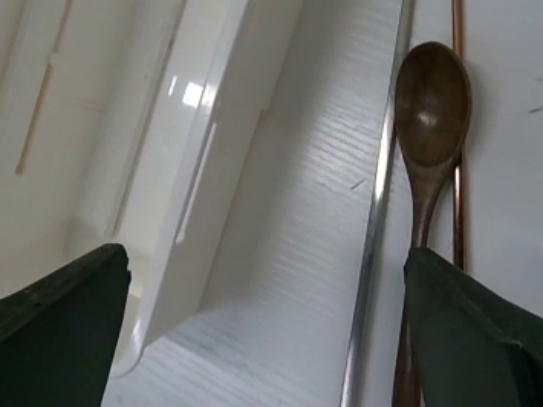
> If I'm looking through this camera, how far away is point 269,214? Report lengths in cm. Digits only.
27.3
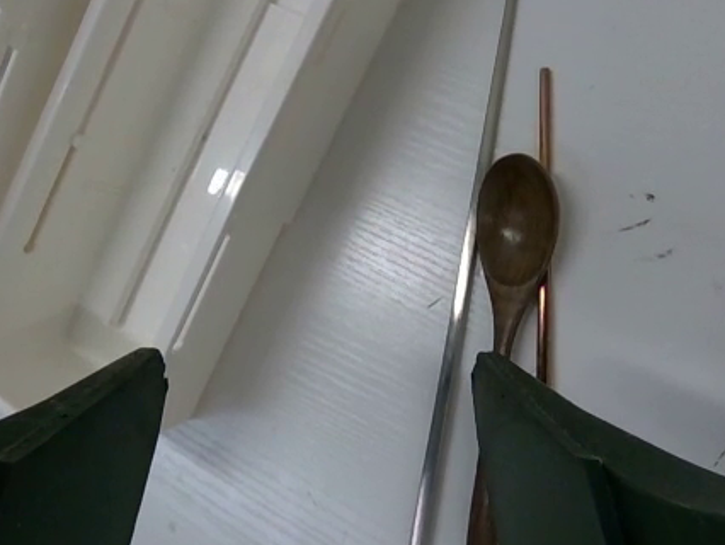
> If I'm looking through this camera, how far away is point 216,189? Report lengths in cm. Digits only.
29.9
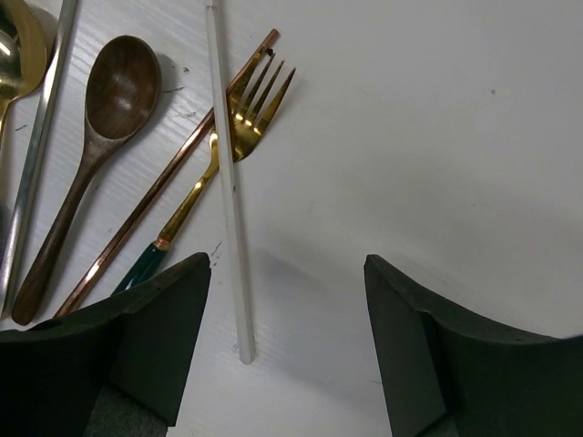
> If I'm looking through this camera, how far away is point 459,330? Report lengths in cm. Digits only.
7.1
